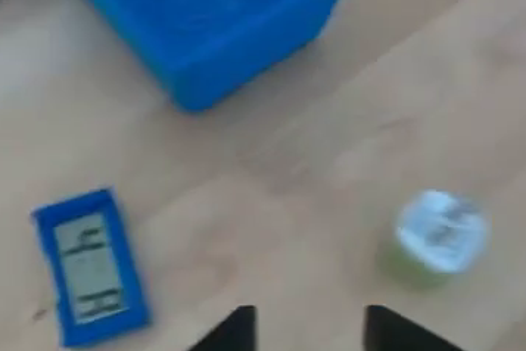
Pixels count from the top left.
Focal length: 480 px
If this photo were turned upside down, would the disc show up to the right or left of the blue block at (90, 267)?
left
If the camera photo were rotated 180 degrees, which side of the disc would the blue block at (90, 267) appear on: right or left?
right
